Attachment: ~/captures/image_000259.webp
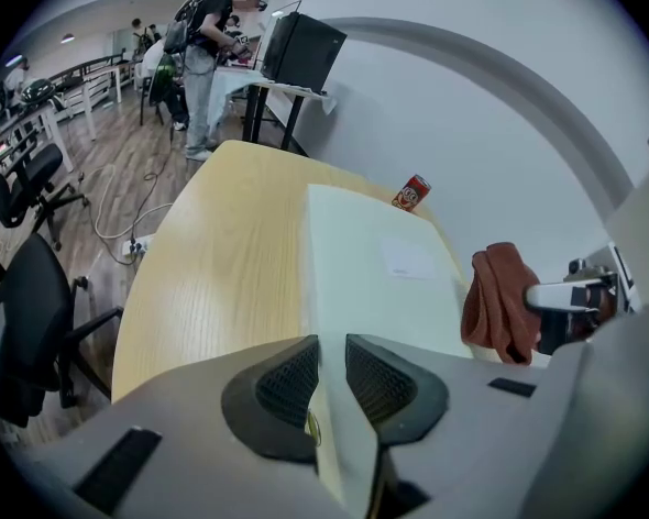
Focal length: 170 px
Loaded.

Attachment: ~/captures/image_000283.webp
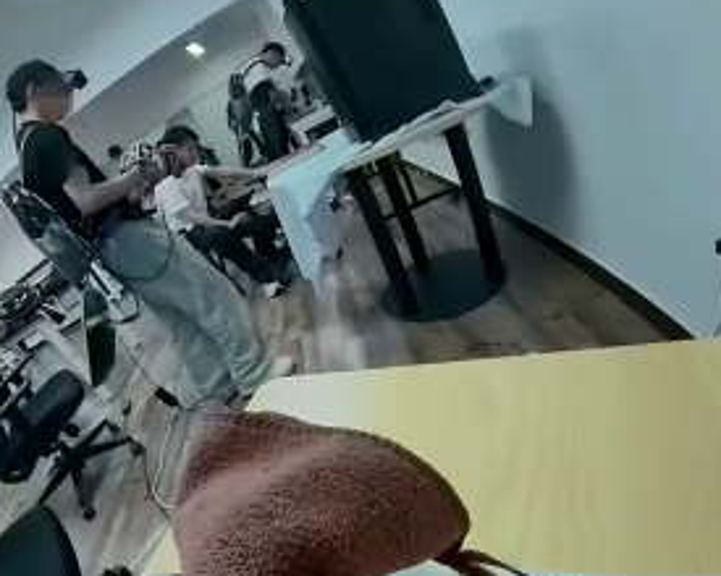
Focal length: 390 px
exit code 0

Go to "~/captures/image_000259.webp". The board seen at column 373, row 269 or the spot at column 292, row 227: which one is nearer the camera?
the board seen at column 373, row 269

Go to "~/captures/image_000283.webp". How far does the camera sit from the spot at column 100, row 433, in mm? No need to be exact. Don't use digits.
one thousand eight hundred twelve millimetres

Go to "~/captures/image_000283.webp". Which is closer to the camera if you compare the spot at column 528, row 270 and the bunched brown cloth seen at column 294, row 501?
the bunched brown cloth seen at column 294, row 501

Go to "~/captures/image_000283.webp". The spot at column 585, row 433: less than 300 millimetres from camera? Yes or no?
yes

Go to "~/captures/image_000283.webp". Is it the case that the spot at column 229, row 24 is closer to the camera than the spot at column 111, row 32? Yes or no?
no

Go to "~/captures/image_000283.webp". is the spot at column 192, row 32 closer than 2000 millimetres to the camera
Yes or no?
no

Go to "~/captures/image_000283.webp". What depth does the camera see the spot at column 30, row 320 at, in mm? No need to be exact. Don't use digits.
one thousand eight hundred sixty-four millimetres

